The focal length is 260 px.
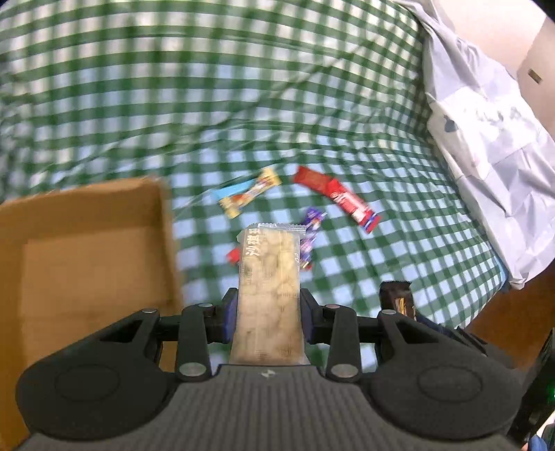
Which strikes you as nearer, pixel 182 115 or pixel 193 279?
pixel 193 279

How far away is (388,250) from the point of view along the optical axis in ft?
1.65

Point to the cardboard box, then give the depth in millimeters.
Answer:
[87, 250], 329 millimeters

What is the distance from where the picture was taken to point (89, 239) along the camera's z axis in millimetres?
339

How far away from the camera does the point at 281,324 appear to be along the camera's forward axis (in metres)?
0.13

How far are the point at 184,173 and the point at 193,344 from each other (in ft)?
1.52

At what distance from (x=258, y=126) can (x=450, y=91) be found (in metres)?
0.69

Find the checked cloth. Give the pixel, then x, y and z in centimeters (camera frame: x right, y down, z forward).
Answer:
(347,104), at (21.2, -34.8, 62.3)

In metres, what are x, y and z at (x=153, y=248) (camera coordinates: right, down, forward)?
(-0.178, 0.025, 0.365)

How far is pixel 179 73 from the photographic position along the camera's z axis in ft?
1.45

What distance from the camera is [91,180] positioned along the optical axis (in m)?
0.42

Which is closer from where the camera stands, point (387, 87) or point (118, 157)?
point (118, 157)

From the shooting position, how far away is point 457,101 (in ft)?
2.08

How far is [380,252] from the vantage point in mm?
498

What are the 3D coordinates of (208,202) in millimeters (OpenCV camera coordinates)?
(-112, -54, 465)

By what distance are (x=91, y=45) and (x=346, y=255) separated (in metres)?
0.67

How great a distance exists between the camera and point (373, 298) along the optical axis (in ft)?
1.43

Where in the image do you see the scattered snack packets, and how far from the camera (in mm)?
(250,194), 486 mm

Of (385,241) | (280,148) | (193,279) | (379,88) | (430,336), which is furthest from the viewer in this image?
(379,88)

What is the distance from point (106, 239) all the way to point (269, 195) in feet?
1.03
